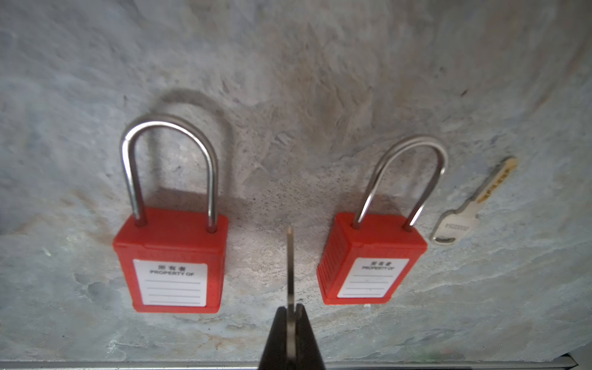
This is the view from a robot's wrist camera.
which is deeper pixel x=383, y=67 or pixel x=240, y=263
Pixel x=240, y=263
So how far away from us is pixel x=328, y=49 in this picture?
About 6.5cm
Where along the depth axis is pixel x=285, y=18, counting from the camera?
About 6.0cm
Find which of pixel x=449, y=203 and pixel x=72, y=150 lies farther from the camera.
Pixel x=449, y=203
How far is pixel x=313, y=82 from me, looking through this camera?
About 7.0cm
